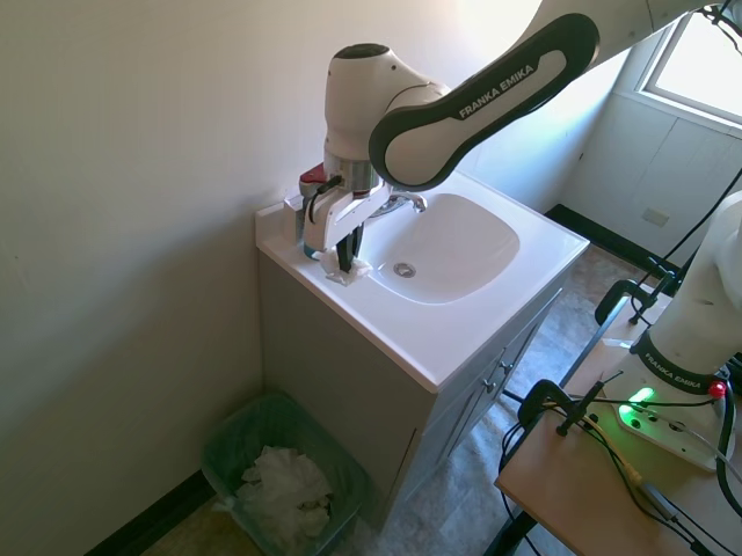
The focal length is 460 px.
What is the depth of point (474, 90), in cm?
47.0
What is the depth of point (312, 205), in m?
0.609
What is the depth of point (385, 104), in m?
0.582
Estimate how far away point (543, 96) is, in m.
0.470
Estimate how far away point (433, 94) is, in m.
0.556
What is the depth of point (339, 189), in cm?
64.9
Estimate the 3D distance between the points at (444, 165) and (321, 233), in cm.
20.4
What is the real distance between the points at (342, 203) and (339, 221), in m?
0.029
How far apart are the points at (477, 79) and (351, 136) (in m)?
0.185
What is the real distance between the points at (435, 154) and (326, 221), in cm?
19.0
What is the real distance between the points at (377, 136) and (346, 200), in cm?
14.7
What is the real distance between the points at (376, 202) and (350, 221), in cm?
7.4
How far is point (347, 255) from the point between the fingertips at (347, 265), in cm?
3.8
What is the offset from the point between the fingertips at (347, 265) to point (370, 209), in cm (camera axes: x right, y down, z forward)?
4.0, -8.9, -5.8
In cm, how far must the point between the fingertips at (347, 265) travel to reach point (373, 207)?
11.4
